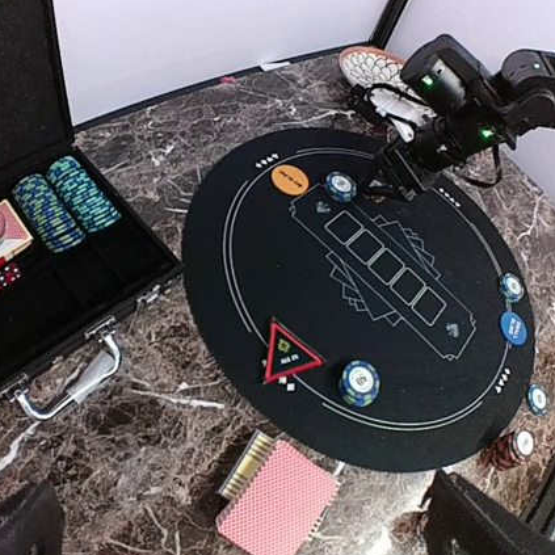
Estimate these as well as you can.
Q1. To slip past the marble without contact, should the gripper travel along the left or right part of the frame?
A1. right

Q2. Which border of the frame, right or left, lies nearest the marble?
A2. left

